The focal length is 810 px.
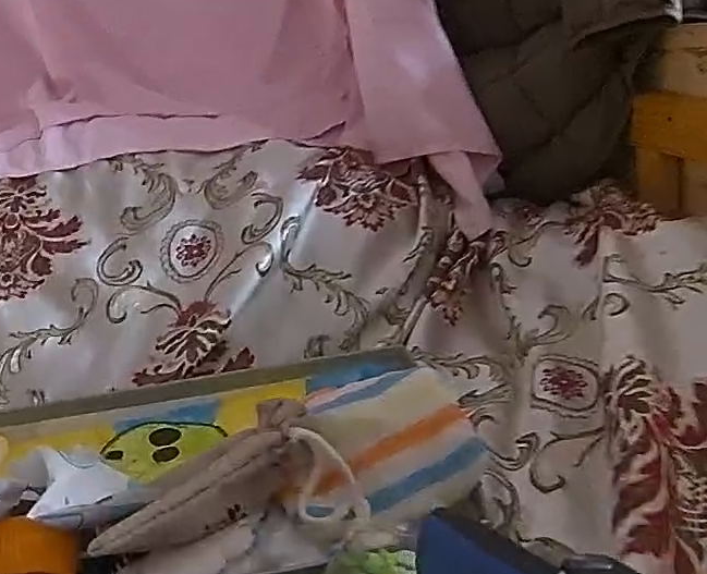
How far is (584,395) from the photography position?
54.5 centimetres

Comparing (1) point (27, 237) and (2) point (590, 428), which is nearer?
(2) point (590, 428)

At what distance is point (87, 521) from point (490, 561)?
360mm

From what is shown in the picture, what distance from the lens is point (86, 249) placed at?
75.8cm

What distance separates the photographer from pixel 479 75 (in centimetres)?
85.3

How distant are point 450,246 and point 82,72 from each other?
58.1cm

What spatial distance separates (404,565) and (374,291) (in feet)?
1.30

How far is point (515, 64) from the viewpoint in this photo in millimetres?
831

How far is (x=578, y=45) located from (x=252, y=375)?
445 millimetres

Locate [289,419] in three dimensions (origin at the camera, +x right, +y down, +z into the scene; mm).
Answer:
(-34, 71, 430)

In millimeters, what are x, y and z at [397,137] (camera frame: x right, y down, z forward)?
(50, -160, 868)

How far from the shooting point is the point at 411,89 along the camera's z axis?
85.0 cm

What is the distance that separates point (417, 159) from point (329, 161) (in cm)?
10.4

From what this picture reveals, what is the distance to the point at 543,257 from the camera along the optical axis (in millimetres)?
741

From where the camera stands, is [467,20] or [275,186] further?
[467,20]

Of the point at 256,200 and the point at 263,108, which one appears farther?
the point at 263,108

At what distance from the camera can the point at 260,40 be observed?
1.09 metres

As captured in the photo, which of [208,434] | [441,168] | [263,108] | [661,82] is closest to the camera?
[208,434]

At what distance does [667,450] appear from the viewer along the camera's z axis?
415 mm

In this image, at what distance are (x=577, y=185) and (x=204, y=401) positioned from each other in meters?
0.46

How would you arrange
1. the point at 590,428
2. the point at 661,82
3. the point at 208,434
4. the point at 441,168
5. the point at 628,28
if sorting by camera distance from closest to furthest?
the point at 590,428
the point at 208,434
the point at 628,28
the point at 661,82
the point at 441,168

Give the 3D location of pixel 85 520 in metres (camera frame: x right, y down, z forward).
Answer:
(-0.143, 0.128, 0.412)

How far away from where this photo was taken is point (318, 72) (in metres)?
1.08
